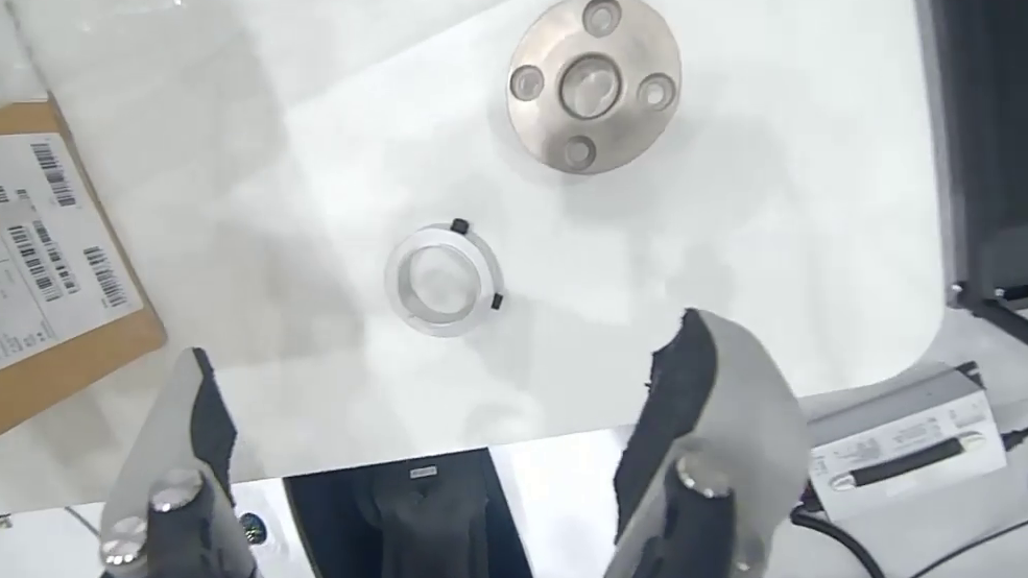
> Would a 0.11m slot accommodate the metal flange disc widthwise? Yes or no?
yes
